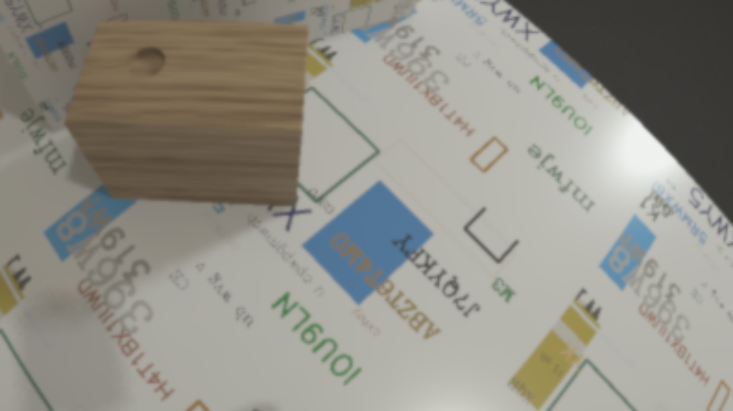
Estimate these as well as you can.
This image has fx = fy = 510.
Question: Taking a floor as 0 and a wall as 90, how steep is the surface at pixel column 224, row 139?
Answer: Around 90 deg

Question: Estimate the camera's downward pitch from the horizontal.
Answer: Around 65 deg

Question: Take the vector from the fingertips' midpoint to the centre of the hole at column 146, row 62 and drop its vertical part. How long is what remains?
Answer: Around 13.7 cm

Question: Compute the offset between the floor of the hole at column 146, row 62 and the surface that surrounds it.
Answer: Around 0.4 cm

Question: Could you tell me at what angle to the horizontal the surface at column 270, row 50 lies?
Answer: Around 0 deg

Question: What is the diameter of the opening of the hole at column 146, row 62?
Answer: Around 1.4 cm

